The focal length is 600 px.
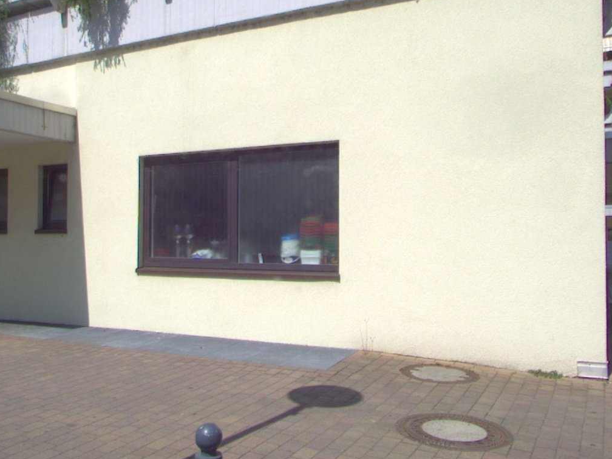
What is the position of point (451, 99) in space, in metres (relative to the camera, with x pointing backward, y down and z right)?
(-6.45, -1.32, 1.53)

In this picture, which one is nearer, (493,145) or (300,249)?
(493,145)

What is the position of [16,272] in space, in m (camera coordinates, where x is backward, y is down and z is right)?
(-9.06, 0.65, -4.56)

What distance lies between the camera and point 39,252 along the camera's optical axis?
8.54 m

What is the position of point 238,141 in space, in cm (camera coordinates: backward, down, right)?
(-749, -107, -86)

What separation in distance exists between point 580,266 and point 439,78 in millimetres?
2310

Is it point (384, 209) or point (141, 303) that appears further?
point (141, 303)

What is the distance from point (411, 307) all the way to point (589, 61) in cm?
292

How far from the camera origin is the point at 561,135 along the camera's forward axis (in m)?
6.05

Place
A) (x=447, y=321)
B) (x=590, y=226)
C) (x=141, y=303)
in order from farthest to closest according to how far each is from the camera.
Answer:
(x=141, y=303), (x=447, y=321), (x=590, y=226)

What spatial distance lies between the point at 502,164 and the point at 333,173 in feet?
6.10

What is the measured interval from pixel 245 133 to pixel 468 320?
336 centimetres

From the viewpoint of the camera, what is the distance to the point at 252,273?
7342mm

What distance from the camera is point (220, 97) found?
24.9ft

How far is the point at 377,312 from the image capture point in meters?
6.74

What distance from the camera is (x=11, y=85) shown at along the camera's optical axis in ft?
30.1

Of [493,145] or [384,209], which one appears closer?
[493,145]

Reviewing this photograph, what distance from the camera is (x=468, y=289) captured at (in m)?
6.36

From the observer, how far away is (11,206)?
9.12 m

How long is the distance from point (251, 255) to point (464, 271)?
9.40 ft

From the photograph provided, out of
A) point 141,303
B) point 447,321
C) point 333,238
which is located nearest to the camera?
point 447,321

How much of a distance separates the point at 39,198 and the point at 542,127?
23.1 feet

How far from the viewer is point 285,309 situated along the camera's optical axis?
282 inches
